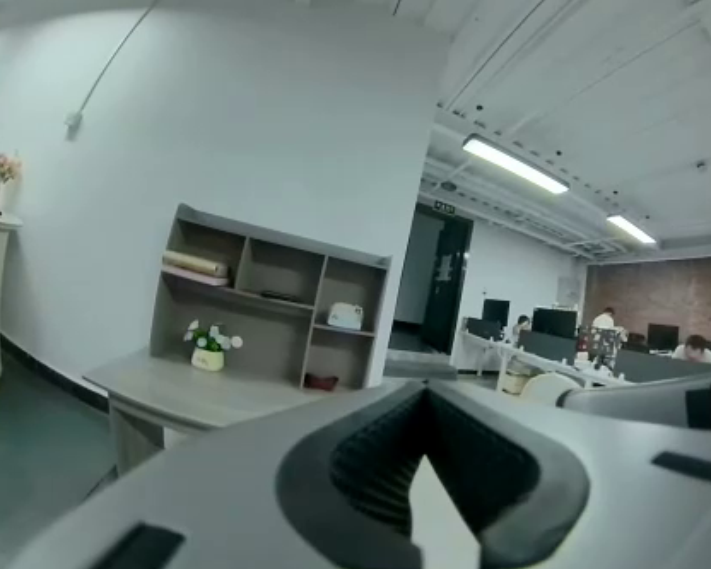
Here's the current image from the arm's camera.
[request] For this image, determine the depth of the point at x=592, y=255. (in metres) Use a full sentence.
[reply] From the viewpoint of this photo, the point at x=592, y=255 is 3.85 m away.
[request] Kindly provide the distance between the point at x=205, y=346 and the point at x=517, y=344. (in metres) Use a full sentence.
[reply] The distance separating the point at x=205, y=346 and the point at x=517, y=344 is roughly 2.96 m.
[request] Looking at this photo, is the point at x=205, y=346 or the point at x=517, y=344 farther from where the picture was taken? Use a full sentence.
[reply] Out of the point at x=205, y=346 and the point at x=517, y=344, the one further from the camera is the point at x=517, y=344.
